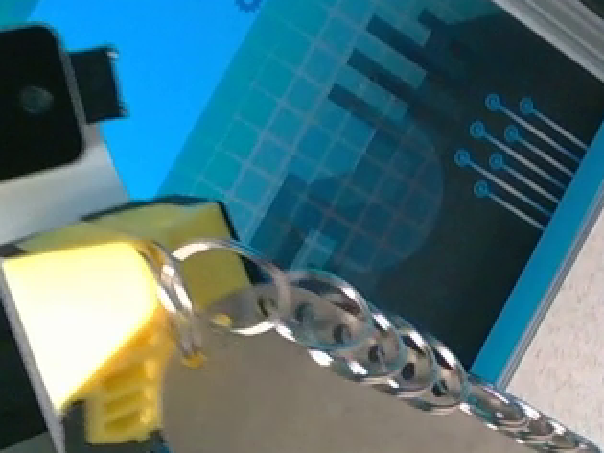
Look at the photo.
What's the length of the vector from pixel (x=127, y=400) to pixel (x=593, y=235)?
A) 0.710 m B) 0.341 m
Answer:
A)
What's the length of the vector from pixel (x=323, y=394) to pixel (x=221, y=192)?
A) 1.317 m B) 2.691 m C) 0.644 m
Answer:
C)
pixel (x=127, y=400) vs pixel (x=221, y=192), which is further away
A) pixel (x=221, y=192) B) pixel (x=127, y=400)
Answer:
A)
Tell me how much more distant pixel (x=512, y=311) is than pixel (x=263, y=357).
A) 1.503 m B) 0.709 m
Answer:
B)
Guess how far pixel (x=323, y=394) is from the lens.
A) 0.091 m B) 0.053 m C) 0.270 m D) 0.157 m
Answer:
D)
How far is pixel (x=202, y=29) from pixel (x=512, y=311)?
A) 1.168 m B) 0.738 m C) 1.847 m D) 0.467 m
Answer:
D)
